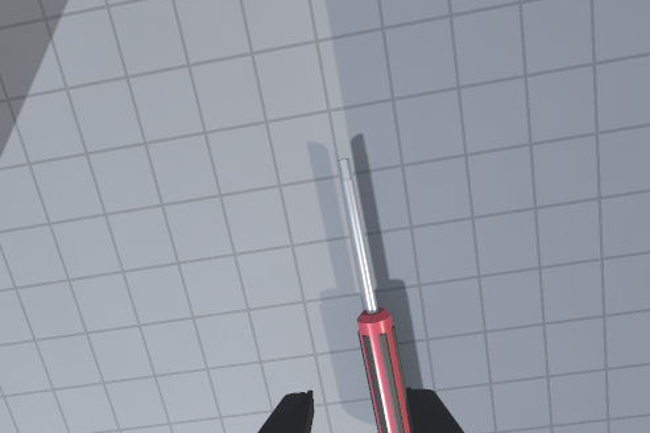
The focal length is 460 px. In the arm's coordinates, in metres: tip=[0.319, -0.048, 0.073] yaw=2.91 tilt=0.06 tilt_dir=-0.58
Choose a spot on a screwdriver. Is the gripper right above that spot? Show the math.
Screwdriver: at (376, 334)
Where the gripper would land: (375, 264)
Error right in the image ≈ 0.000 m
Error up in the image ≈ -0.032 m
Image right, in the arm's axes = (cos(yaw), sin(yaw)) = (cos(2.91), sin(2.91)) = (-0.973, 0.230)
Image up, in the arm's axes = (-sin(yaw), cos(yaw)) = (-0.230, -0.973)
Move = error right × image right + error up × image up = 0.000 × (-0.973, 0.230) + (-0.032) × (-0.230, -0.973) = (0.007, 0.031) m
Target = tip + move = (0.319, -0.048) + (0.007, 0.031) = (0.326, -0.017) m
Distance to move = √(0.007² + 0.031²) = 0.032 m
Lined up (within 0.02 m)? 0.032 ≥ 0.02, so no
